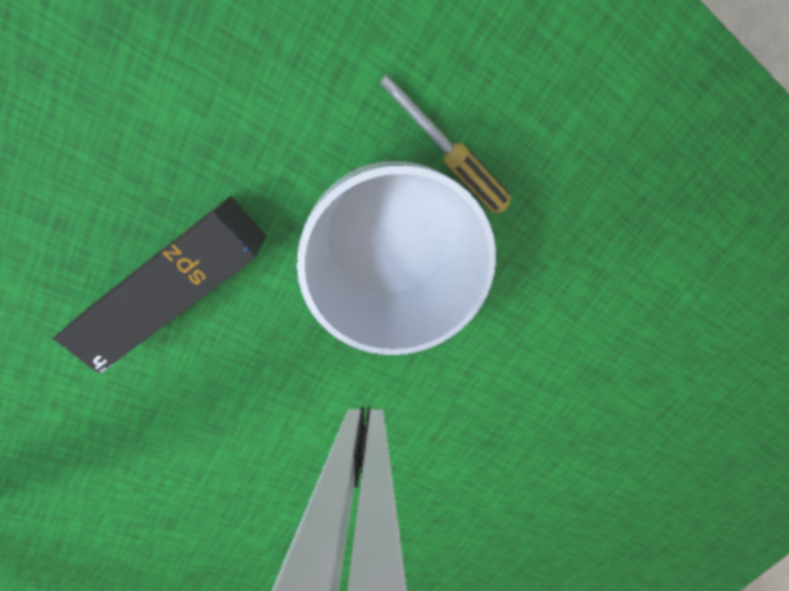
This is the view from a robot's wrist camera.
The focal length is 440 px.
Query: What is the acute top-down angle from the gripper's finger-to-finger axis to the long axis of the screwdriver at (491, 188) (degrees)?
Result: 43 degrees
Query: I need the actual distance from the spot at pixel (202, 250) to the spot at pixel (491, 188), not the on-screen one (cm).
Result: 21.1 cm
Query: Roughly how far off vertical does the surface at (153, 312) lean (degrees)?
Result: 90 degrees
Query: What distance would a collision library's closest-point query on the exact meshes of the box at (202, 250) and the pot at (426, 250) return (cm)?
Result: 3.0 cm
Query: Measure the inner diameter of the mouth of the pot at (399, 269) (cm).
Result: 12.3 cm
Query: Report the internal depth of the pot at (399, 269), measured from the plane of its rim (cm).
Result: 7.1 cm
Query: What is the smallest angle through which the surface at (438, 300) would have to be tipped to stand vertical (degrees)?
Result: 12 degrees
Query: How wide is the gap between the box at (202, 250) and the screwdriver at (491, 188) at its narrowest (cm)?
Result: 13.4 cm
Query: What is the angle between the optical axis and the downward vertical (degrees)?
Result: 25 degrees
